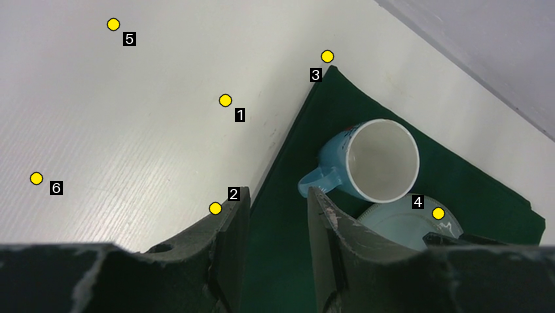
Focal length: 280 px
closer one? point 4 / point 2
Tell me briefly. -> That would be point 2.
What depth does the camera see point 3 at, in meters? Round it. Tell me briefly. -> Its depth is about 0.38 m.
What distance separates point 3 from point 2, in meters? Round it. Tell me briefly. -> 0.24 m or so.
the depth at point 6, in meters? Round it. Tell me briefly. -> Depth: 0.28 m.
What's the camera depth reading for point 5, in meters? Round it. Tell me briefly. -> Looks like 0.30 m.
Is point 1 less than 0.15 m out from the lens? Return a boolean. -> false
